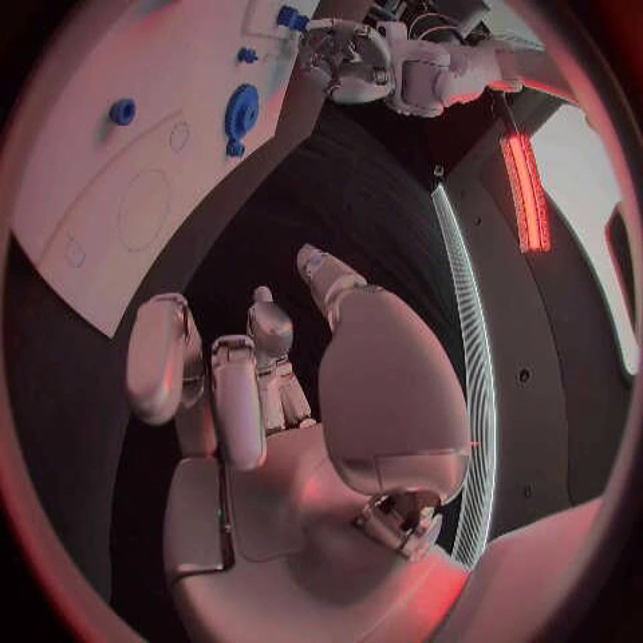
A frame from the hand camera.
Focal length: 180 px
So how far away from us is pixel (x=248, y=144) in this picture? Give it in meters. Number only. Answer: 0.221
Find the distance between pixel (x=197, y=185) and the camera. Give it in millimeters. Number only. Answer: 165
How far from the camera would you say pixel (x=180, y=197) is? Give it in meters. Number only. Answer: 0.145
